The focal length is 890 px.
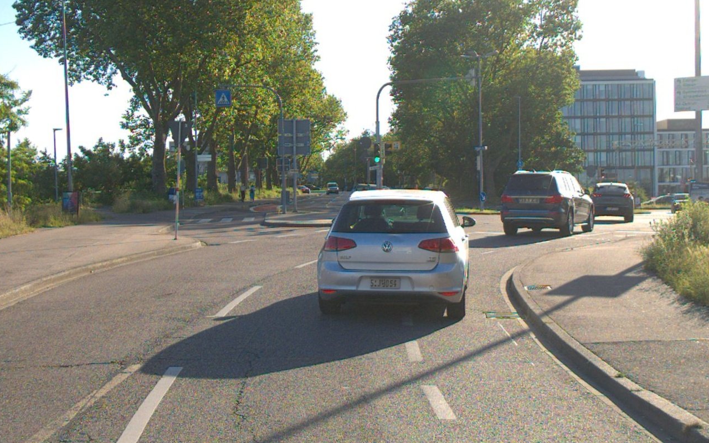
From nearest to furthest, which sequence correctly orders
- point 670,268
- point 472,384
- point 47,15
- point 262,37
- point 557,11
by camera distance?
point 472,384 → point 670,268 → point 47,15 → point 262,37 → point 557,11

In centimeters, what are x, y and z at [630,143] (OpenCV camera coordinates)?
(2271, -618, 7468)

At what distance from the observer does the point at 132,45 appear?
5020 centimetres

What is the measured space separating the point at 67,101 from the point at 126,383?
101ft

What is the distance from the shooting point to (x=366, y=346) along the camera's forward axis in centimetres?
868

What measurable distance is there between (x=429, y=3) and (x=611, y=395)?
7271cm

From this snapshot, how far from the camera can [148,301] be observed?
11.9 meters

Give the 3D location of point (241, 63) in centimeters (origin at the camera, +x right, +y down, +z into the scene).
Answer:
(-835, -1115, 6547)

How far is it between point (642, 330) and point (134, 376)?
501cm

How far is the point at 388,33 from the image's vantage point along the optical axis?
250 feet

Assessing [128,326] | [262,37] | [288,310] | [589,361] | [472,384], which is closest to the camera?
[472,384]

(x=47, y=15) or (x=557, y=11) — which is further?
(x=557, y=11)

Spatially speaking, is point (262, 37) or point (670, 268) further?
point (262, 37)

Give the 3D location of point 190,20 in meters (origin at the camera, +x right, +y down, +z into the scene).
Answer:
(-9.39, -10.95, 50.36)

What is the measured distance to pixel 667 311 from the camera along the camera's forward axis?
10.1m

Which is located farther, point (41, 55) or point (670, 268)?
point (41, 55)

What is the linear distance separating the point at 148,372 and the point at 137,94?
53.8 m

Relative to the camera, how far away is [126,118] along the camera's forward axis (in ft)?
194

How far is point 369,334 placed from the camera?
9361mm

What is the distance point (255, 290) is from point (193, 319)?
2.56m

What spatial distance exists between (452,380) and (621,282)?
6.35 meters

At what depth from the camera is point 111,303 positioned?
464 inches

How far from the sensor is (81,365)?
770cm
